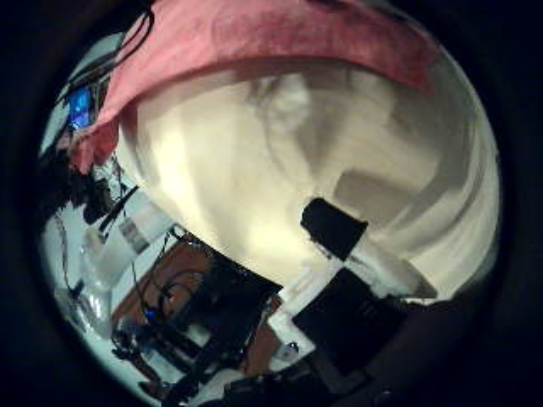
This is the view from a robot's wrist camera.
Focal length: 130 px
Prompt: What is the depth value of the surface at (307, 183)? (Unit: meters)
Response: 0.081

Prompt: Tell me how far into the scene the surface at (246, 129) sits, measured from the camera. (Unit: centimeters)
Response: 7.7

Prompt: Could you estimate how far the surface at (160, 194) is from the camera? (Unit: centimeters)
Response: 20.7

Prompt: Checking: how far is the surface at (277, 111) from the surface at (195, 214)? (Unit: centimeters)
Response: 17.2

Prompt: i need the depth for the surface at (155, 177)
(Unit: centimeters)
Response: 17.9

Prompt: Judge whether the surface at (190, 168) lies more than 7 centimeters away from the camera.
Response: yes

